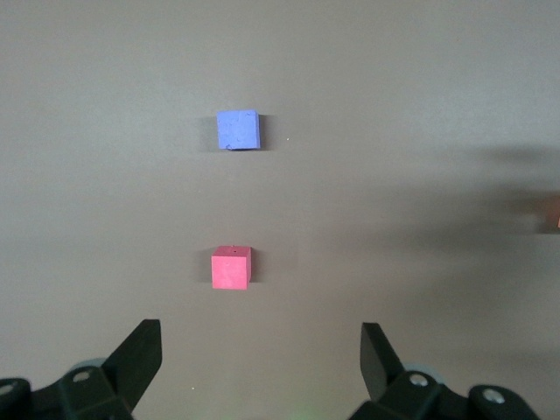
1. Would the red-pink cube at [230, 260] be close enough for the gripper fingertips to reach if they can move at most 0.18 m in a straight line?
no
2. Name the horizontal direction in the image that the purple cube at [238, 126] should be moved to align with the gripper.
right
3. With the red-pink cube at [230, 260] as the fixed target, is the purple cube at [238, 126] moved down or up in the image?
down
